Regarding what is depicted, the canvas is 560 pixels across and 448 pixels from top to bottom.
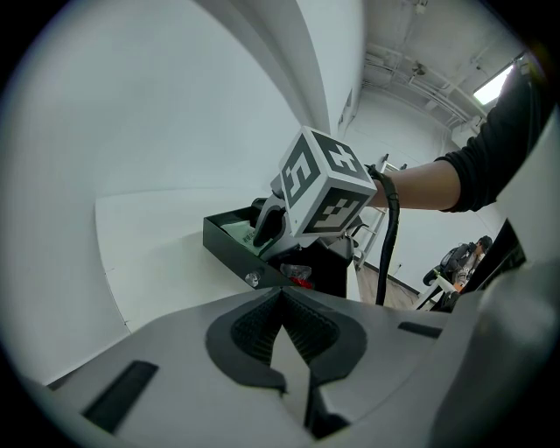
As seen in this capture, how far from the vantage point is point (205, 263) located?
0.610 ft

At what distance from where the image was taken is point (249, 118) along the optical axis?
492 millimetres

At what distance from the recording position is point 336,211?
107mm

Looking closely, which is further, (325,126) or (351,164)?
(325,126)

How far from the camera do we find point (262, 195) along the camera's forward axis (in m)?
0.723

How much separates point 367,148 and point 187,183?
2634mm

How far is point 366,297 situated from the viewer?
141.6cm

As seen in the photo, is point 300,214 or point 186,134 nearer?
point 300,214

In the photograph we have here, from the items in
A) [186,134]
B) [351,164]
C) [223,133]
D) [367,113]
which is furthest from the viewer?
[367,113]

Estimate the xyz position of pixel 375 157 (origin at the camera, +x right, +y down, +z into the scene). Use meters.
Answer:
(1.659, -1.123, 1.864)

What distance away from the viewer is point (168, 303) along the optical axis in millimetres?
110

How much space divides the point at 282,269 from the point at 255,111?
2.170ft

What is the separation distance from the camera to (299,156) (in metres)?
0.107

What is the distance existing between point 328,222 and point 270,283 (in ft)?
0.358

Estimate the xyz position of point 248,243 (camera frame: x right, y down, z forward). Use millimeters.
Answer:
(-58, 39, 235)

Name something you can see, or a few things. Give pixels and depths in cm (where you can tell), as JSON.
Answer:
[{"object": "green packet", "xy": [238, 232], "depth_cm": 25.0}, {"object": "tray", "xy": [230, 248], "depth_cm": 18.3}, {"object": "red packet", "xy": [299, 283]}]

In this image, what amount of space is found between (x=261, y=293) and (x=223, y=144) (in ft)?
1.835

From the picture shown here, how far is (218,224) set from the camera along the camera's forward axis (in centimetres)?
22.7
